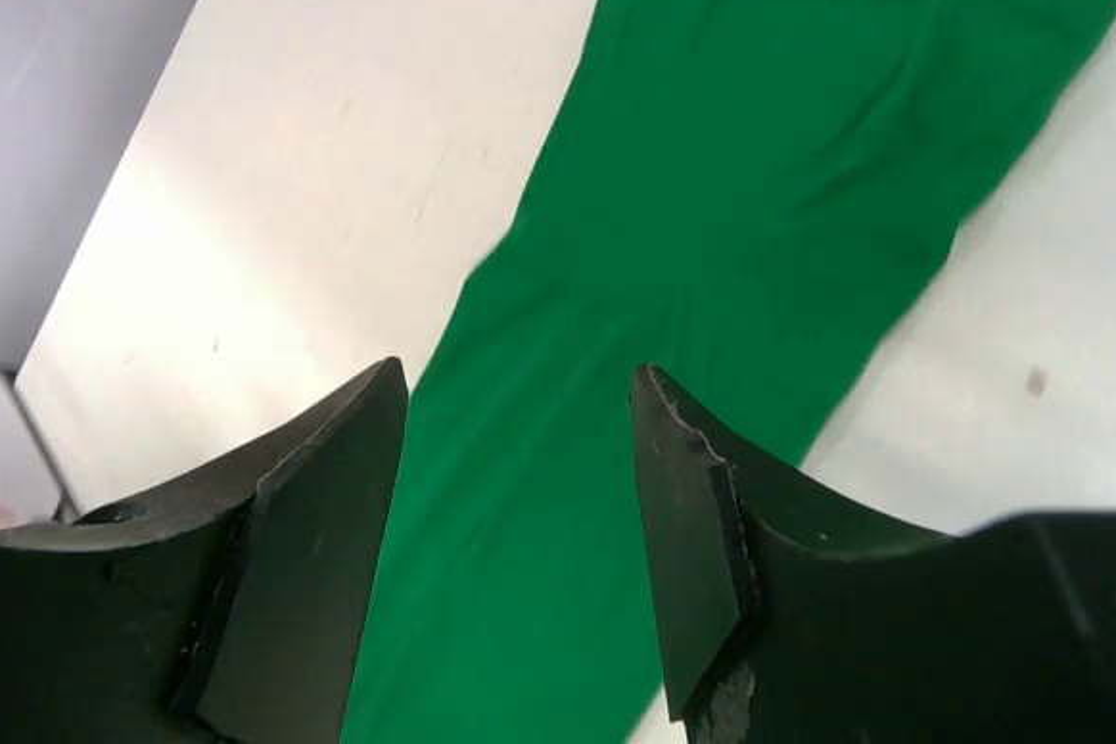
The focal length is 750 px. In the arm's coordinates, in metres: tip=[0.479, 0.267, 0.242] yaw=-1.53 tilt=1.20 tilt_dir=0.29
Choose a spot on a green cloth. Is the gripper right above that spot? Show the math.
Green cloth: at (802, 93)
Going straight down, the gripper lands at: (801, 434)
Offset right in the picture ~ 0.014 m
Offset up in the picture ~ 0.158 m
Picture right, in the arm's axes = (cos(yaw), sin(yaw)) = (cos(-1.53), sin(-1.53)) = (0.041, -0.999)
Picture up, in the arm's axes = (-sin(yaw), cos(yaw)) = (0.999, 0.041)
Move = offset right * picture right + offset up * picture up = 0.014 * (0.041, -0.999) + 0.158 * (0.999, 0.041) = (0.158, -0.008) m
Goal = tip + move = (0.479, 0.267) + (0.158, -0.008) = (0.637, 0.259) m
Distance to move = sqrt(0.158**2 + (-0.008)**2) = 0.158 m
Lined up (within 0.02 m)? 0.158 >= 0.02, so no
